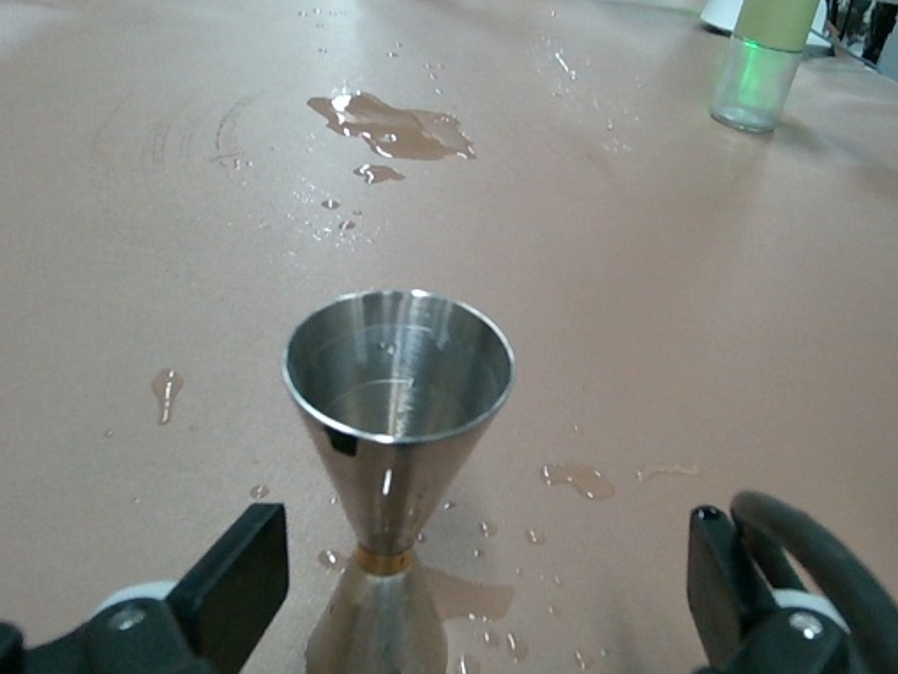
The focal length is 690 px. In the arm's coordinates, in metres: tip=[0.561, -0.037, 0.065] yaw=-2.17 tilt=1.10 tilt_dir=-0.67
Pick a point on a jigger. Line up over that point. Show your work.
Jigger: at (397, 445)
Going straight down, the gripper lands at: (488, 542)
Gap right in the image ≈ -0.021 m
Gap up in the image ≈ -0.015 m, ignoring height (the point only appears above the landing spot because of the viewpoint)
Image right, in the arm's axes = (cos(yaw), sin(yaw)) = (cos(-2.17), sin(-2.17)) = (-0.564, -0.826)
Image up, in the arm's axes = (-sin(yaw), cos(yaw)) = (0.826, -0.564)
Move = gap right × image right + gap up × image up = -0.021 × (-0.564, -0.826) + (-0.015) × (0.826, -0.564) = (-0.001, 0.026) m
New position = tip + move = (0.561, -0.037) + (-0.001, 0.026) = (0.560, -0.011) m
Distance to move = √((-0.001)² + 0.026²) = 0.026 m
Lined up already (within 0.02 m)? 0.026 ≥ 0.02, so no
